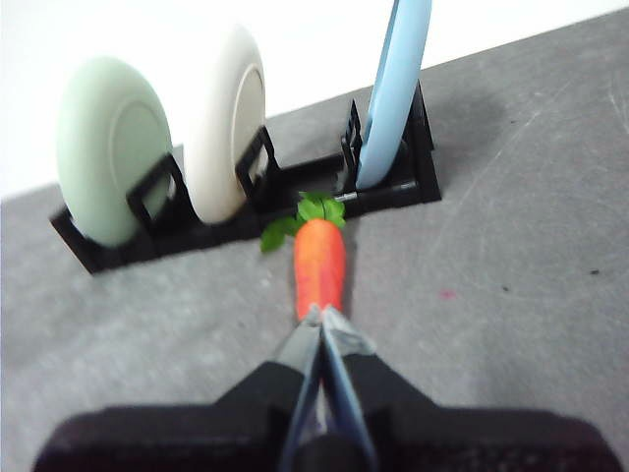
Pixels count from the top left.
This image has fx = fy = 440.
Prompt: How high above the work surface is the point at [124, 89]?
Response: 16.4 cm

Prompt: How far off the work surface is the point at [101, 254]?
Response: 2.0 cm

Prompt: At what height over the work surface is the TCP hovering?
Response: 12.6 cm

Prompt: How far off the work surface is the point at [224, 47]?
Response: 17.2 cm

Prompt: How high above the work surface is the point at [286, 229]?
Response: 2.2 cm

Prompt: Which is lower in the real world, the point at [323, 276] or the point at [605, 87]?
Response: the point at [605, 87]

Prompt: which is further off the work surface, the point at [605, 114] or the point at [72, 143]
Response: the point at [72, 143]

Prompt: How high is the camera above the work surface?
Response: 21.7 cm

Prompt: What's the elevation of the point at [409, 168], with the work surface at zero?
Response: 3.1 cm

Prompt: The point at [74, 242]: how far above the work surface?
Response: 4.4 cm

